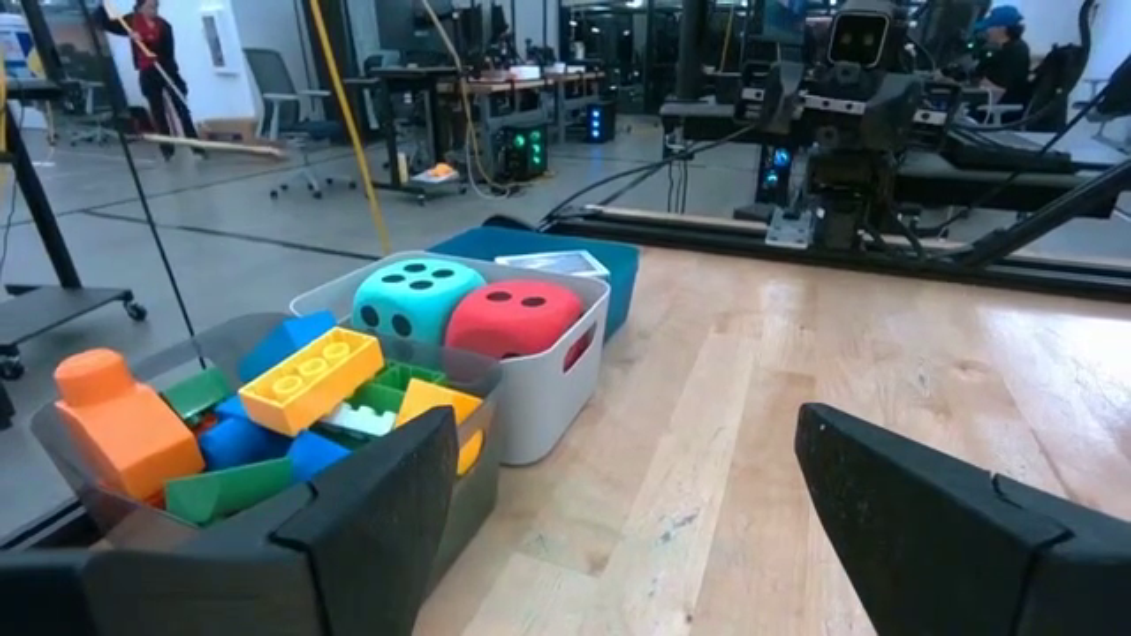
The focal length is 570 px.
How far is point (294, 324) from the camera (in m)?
0.326
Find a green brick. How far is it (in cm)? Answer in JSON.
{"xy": [205, 497], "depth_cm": 23.3}
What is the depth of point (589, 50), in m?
5.404
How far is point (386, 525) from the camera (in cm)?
7.6
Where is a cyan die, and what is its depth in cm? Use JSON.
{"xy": [410, 294], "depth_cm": 39.9}
